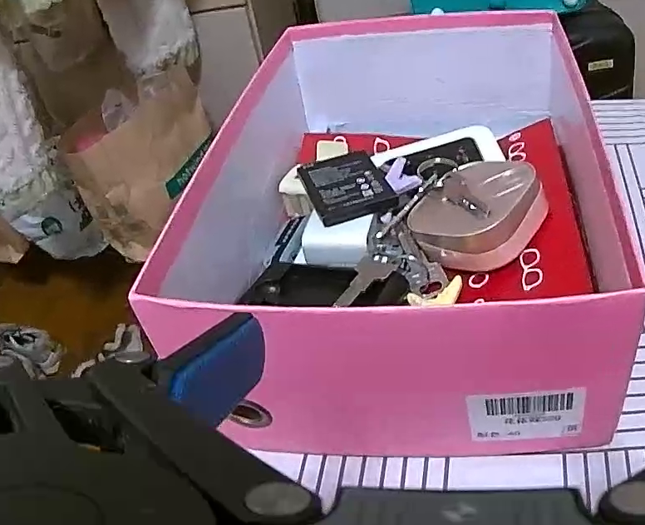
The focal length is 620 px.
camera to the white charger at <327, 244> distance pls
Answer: Around 15 inches.
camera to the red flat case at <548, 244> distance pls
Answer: Around 13 inches.
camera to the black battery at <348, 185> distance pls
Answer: Around 16 inches.
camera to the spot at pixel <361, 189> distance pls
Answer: Around 15 inches.
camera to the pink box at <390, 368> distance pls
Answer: Around 10 inches.
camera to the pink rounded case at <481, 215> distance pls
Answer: Around 13 inches.
